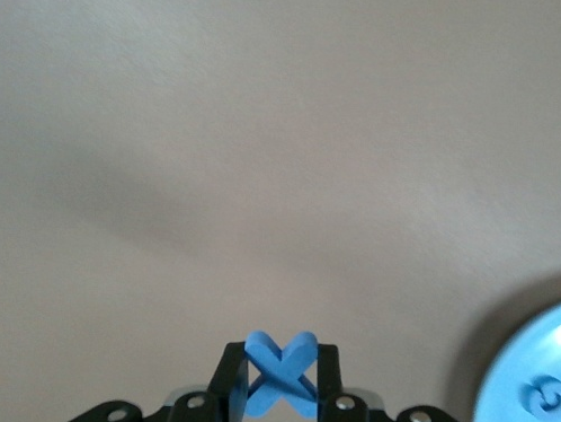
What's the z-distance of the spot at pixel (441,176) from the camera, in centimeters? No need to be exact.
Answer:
About 29cm
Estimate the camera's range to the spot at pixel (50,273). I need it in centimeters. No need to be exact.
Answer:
About 29cm
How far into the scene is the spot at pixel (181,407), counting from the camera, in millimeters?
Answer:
About 117mm
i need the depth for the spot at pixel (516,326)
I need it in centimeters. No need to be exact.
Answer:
About 30cm
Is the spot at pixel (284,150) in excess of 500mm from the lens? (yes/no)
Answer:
No
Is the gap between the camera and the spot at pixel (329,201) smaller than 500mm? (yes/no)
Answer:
Yes
